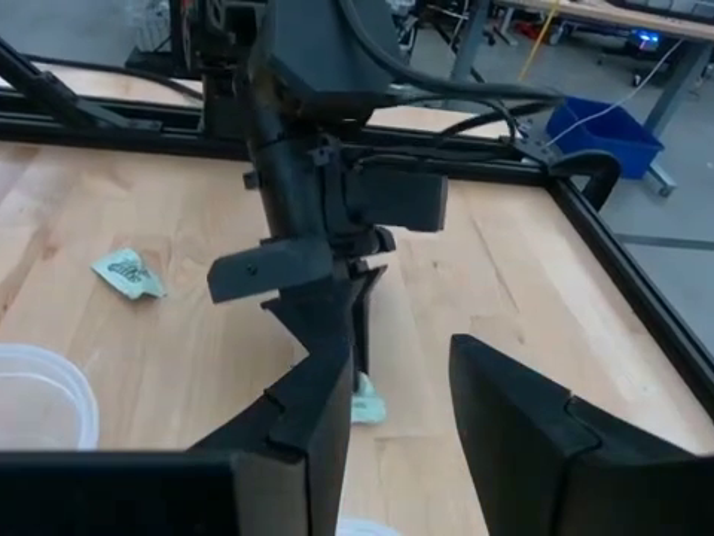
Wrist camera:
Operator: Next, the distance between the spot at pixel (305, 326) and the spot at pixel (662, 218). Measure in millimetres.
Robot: 2471 millimetres.
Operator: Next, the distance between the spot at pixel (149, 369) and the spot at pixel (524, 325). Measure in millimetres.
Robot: 279 millimetres.
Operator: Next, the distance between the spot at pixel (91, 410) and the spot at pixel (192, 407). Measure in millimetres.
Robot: 73 millimetres.
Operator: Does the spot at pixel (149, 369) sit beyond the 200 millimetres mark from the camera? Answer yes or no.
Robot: Yes.
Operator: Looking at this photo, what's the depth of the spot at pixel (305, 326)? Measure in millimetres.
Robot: 286 millimetres.
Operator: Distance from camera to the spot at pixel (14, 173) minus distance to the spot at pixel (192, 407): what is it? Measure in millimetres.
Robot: 132 millimetres.
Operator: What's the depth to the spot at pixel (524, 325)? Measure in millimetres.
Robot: 386 millimetres.
